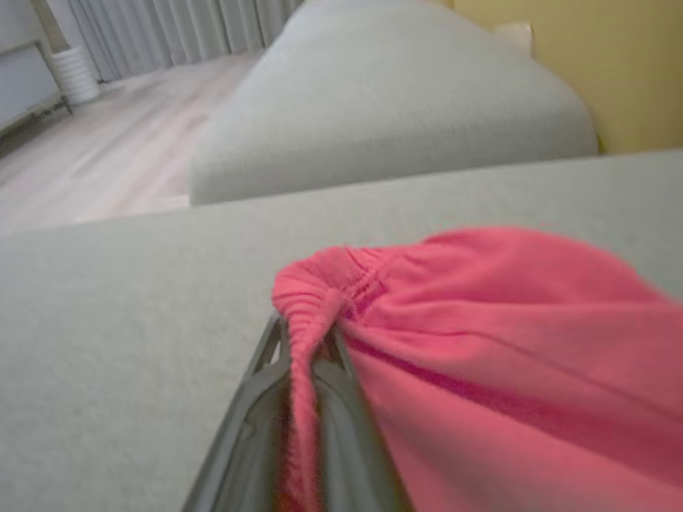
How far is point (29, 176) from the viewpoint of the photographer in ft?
5.334

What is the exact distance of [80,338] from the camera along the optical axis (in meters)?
0.197

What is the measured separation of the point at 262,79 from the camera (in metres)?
0.736

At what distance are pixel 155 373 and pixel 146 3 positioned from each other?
153.48 inches

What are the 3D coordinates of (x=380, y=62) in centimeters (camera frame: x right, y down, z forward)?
(6.0, -31.1, 63.9)

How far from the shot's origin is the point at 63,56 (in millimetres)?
2536

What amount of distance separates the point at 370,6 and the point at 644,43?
3.223ft

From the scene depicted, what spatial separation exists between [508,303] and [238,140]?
473mm

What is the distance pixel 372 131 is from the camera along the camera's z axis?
0.502m

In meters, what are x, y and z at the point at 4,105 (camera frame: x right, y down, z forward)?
(-1.930, -0.875, 1.959)

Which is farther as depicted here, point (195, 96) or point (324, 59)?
point (195, 96)

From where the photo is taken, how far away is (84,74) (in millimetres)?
2691

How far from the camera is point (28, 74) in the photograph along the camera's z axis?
2.155 m

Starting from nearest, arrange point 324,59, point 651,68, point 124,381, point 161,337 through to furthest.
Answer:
point 124,381, point 161,337, point 651,68, point 324,59

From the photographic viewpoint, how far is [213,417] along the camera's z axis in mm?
149

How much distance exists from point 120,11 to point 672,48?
12.776 ft

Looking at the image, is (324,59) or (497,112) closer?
(497,112)

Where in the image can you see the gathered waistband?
(342, 282)
